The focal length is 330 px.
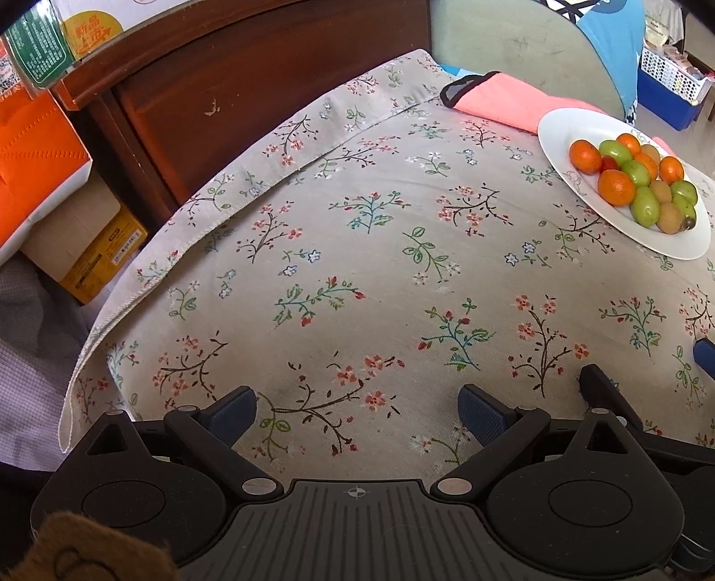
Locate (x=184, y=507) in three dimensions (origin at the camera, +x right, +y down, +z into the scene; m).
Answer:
(-0.033, 0.038, 0.049)

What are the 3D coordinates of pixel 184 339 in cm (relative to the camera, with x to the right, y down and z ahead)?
(-11.2, 2.0, 19.5)

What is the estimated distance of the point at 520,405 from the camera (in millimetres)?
151

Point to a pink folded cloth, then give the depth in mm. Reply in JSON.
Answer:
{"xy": [501, 96], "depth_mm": 271}

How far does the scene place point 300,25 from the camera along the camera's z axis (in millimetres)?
222

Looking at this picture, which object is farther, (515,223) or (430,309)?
(515,223)

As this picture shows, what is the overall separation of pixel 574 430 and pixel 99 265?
455mm

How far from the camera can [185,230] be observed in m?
0.221

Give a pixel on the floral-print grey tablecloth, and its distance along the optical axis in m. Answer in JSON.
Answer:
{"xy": [358, 250], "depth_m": 0.213}

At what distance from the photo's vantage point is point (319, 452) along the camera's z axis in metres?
0.151

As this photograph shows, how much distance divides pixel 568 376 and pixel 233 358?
19.0 cm

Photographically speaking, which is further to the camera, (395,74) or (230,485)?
(395,74)

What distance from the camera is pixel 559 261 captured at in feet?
0.624

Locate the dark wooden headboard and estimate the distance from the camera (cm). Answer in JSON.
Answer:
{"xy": [250, 85], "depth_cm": 23.1}

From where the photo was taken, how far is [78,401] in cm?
17.8

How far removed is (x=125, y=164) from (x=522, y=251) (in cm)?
33.3

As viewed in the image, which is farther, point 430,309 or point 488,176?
point 488,176

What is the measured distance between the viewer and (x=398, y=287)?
0.196 meters

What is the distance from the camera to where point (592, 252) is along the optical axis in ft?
0.618

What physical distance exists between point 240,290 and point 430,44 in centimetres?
47.8
